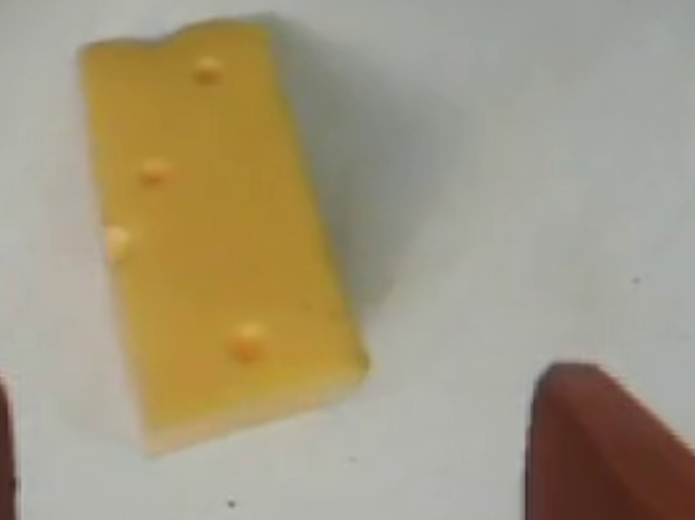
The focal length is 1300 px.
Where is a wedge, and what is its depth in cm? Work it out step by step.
Pixel: (216, 229)
Endpoints: (107, 254), (316, 193)
Apparent span = √((316 − 107)² + (254 − 193)²) = 218 px
Real span ≈ 3.2 cm
Depth = focal length × real span / apparent span = 1300 × 3.2 / 218 = 19.1 cm
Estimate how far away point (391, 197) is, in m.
0.230
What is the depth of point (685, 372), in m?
0.239
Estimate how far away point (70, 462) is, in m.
0.221
